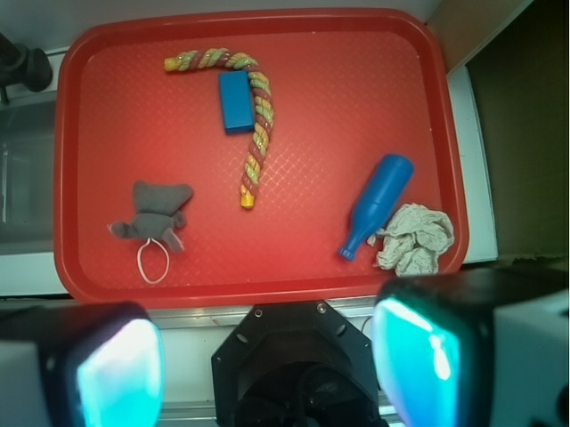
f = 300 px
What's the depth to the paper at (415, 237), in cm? 26.9 centimetres
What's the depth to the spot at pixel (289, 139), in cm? 30.2 centimetres
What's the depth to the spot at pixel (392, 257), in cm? 26.8 centimetres
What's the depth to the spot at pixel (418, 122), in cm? 30.5 centimetres
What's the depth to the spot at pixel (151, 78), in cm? 30.7 centimetres
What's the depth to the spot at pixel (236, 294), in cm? 27.5 centimetres
